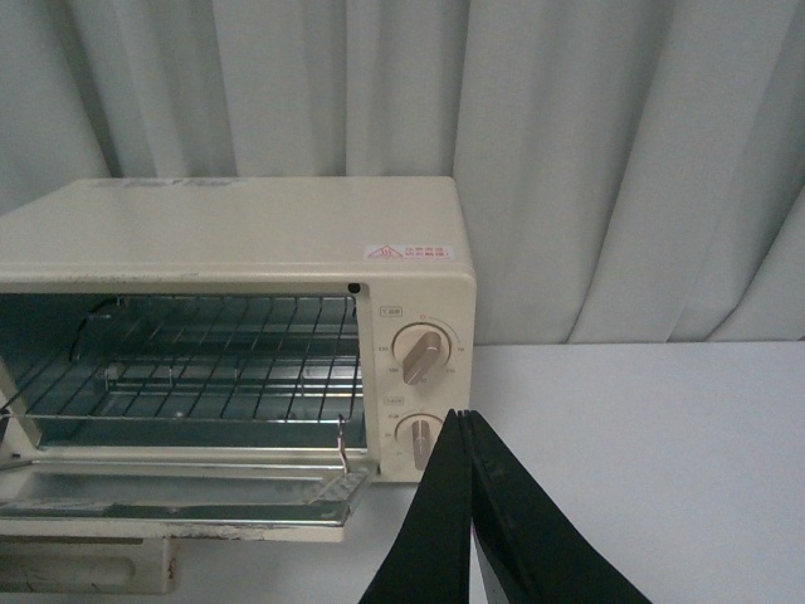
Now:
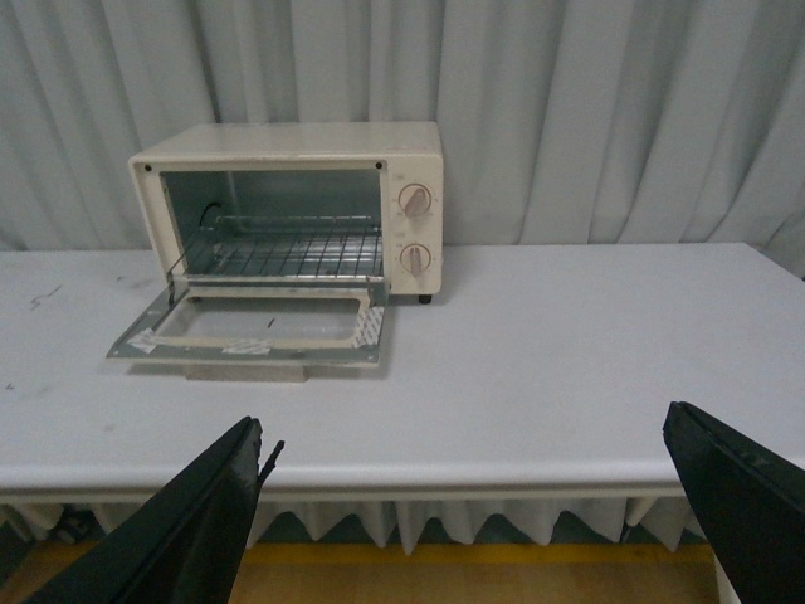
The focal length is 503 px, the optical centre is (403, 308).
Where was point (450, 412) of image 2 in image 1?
hidden
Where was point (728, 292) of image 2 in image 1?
hidden
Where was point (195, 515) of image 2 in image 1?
on the gripper
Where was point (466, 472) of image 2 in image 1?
hidden
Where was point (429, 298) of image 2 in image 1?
hidden
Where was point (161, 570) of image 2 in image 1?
on the gripper
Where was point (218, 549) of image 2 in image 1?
on the gripper
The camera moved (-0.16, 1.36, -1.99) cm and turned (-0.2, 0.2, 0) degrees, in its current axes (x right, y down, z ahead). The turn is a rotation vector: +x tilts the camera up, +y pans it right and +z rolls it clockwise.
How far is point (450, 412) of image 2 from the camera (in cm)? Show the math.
Same point in image 1: hidden, so can't triangulate
Estimated depth ≈ 49.0 cm
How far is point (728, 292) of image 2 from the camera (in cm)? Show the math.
Same point in image 1: hidden, so can't triangulate
Estimated depth ≈ 71.8 cm
